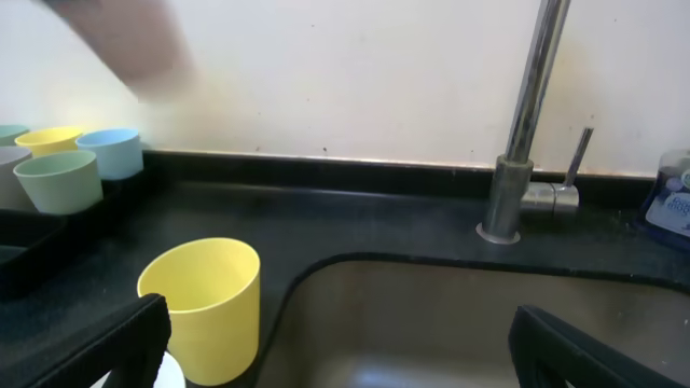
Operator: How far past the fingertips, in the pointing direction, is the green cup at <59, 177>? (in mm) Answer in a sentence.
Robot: The forward offset of the green cup at <59, 177> from the gripper's fingertips along the approach axis is 254 millimeters.
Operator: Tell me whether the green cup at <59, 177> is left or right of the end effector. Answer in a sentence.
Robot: With respect to the fingers, the green cup at <59, 177> is located on the left.
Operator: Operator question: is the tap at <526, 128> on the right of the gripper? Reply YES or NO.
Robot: YES.
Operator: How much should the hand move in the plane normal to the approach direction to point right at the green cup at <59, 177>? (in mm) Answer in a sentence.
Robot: To center the green cup at <59, 177> on the tool axis, the gripper moves 302 millimeters to the left and 81 millimeters down.
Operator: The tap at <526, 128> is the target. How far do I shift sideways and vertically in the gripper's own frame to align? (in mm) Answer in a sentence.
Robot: To center the tap at <526, 128> on the tool axis, the gripper moves 174 millimeters to the right and 30 millimeters down.
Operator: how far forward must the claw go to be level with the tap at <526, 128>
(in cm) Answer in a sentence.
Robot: Ignoring sideways offset, the tap at <526, 128> is ahead of the fingertips along the approach axis by 26.4 centimeters.
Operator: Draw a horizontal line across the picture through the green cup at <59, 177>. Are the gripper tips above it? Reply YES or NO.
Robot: NO.
